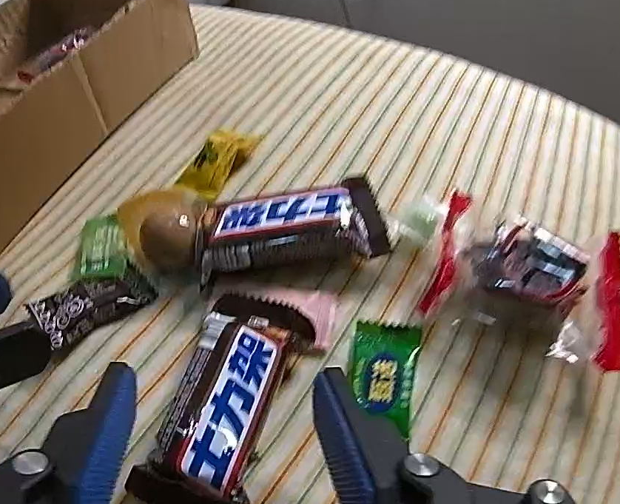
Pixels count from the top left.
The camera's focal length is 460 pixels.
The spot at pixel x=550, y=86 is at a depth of 539 millimeters.
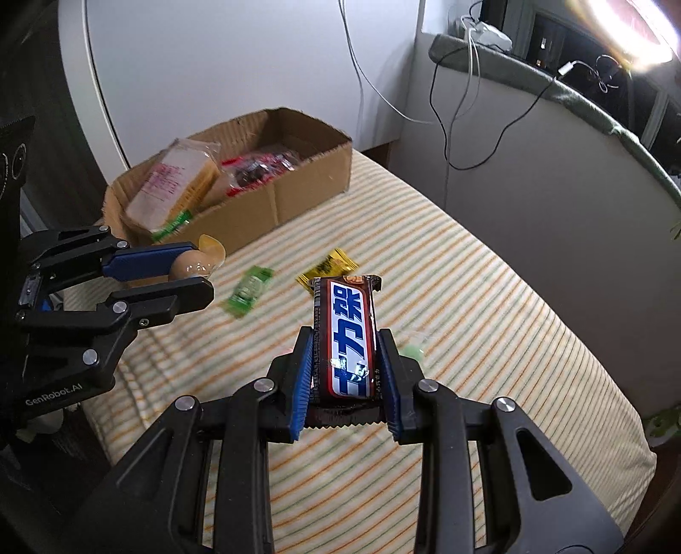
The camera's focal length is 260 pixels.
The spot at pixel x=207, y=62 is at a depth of 250 millimeters.
